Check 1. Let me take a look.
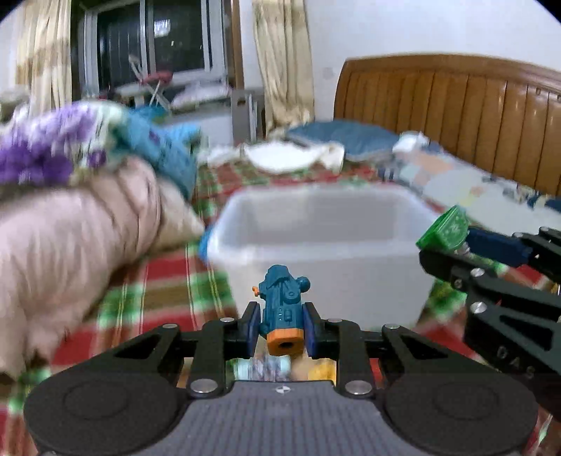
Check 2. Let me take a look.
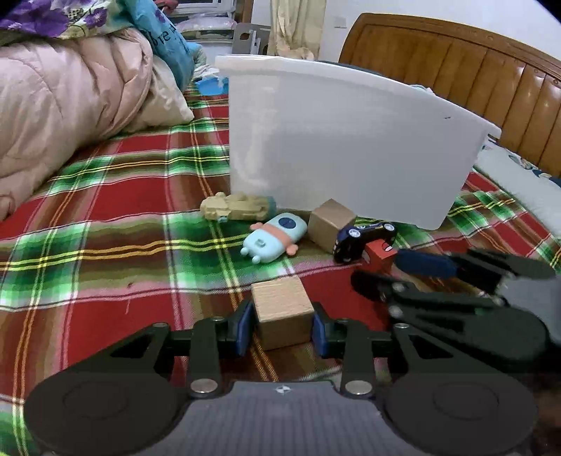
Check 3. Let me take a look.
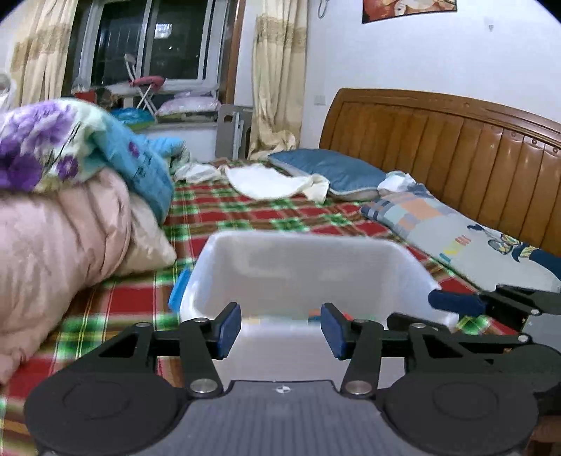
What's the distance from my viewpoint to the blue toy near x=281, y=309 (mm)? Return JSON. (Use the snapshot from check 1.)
{"answer_mm": 136}
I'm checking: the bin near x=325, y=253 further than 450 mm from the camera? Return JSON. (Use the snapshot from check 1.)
{"answer": false}
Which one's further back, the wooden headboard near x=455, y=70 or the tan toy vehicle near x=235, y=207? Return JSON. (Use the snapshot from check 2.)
{"answer": "wooden headboard"}
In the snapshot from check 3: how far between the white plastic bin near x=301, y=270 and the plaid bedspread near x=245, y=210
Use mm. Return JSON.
{"answer_mm": 472}
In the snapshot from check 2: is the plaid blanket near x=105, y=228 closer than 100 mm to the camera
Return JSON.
{"answer": false}
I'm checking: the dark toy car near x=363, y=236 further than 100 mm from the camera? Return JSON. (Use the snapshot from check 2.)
{"answer": true}
